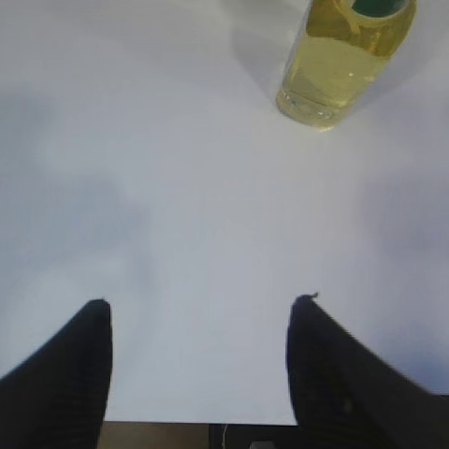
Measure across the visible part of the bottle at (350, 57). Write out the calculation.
Physical size ≈ 5.5 cm
Endpoints: (298, 36), (381, 70)
Size in the image = √((381 − 298)² + (70 − 36)²) = 90 px
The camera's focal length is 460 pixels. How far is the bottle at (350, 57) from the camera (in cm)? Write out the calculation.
Depth = focal length × physical size ÷ size in the image = 460 × 5.5 ÷ 90 = 28.1 cm
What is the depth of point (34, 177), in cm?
38.5
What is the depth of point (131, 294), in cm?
36.8
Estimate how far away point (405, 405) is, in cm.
7.3
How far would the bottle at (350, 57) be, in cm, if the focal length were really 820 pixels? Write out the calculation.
Depth = focal length × physical size ÷ size in the image = 820 × 5.5 ÷ 90 = 50.1 cm
